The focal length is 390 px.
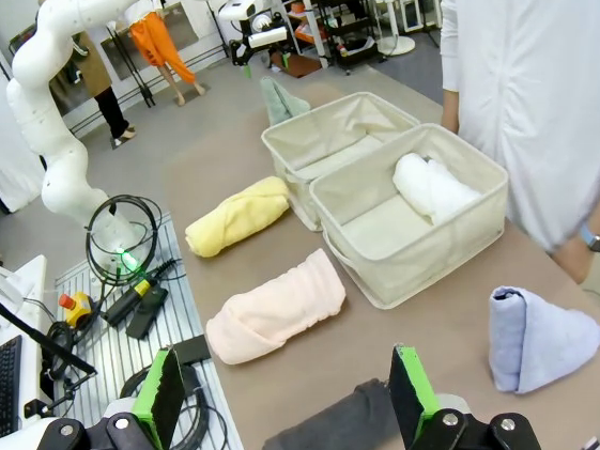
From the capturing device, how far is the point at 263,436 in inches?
20.57

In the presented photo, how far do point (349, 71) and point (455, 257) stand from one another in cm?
276.0

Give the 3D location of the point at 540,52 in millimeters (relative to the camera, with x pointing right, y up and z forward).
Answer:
(376, 272, 487)

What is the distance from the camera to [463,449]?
81 millimetres

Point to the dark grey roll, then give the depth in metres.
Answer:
(332, 432), 0.442 metres

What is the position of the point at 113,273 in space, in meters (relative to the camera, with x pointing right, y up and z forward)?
(-0.525, -0.132, 1.010)

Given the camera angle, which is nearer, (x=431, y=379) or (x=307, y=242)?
(x=431, y=379)

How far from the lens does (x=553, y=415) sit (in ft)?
1.369

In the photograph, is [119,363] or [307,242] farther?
[119,363]

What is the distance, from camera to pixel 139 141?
131.87 inches

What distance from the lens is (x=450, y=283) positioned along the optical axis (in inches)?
24.11

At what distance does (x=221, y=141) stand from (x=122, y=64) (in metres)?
3.396

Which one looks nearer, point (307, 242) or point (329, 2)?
point (307, 242)

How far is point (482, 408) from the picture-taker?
18.19 inches

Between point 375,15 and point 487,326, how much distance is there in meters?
2.982

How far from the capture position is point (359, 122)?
2.972ft

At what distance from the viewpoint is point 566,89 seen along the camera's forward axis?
48.0 cm

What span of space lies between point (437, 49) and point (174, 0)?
267.6 cm
